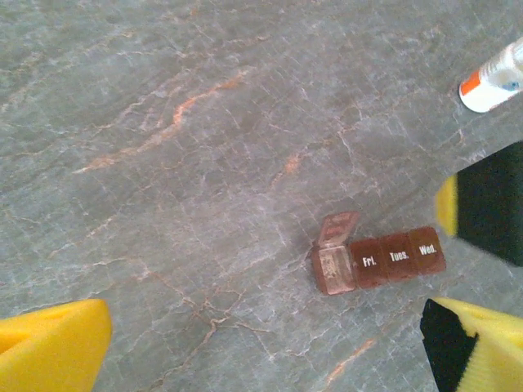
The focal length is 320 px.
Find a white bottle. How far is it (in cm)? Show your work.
Pixel: (496, 82)
Endpoints: (487, 62), (512, 96)
Span in pixels = √((512 − 487)² + (96 − 62)²) = 42 px
Actual span ≈ 4.2 cm
Distance from the camera = focal length × actual span / span in pixels = 320 × 4.2 / 42 = 32.0 cm
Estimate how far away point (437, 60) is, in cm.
36.5
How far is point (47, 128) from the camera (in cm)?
27.1
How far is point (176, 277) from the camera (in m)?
0.258
